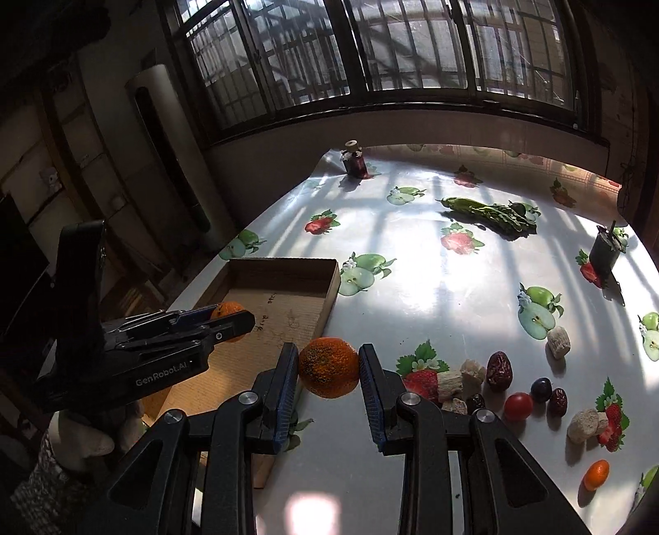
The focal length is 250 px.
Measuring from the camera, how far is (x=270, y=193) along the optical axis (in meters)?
1.765

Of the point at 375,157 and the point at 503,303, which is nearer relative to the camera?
the point at 503,303

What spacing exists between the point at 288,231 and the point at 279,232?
0.022 m

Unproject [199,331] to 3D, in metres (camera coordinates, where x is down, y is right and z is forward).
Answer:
(0.028, -0.076, 0.138)

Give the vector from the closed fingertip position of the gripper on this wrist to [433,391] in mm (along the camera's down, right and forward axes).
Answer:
(71, 107, 93)

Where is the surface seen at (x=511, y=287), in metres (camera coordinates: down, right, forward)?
(0.005, 0.251, 0.274)

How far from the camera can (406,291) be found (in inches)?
12.65

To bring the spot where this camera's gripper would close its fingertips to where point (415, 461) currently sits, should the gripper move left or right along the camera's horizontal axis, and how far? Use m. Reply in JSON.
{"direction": "right", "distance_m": 0.021}

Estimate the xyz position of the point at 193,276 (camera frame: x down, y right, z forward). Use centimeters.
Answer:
(-6.6, -108.8, 188.2)

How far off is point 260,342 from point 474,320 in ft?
0.884

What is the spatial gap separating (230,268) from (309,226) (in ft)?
0.591

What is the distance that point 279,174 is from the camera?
1596mm

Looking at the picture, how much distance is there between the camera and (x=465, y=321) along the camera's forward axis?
26.5cm

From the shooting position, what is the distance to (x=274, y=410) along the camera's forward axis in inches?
2.76

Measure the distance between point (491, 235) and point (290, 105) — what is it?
154.8cm

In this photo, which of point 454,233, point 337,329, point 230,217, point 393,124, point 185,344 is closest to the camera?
point 185,344

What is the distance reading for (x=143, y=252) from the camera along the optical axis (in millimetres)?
1630

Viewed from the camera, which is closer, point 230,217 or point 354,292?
point 354,292

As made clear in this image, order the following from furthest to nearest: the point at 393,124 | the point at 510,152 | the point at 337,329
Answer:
1. the point at 393,124
2. the point at 510,152
3. the point at 337,329

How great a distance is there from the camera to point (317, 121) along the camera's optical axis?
119.7 centimetres

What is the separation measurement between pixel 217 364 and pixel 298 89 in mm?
1611

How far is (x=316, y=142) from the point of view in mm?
1299

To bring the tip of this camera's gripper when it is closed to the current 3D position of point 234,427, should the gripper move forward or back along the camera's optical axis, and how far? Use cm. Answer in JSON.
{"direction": "back", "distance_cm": 6.9}

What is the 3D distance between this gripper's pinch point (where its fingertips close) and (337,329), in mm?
180

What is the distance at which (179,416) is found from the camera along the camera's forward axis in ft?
0.201

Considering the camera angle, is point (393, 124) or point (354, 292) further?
point (393, 124)

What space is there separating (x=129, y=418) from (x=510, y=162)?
2.527 feet
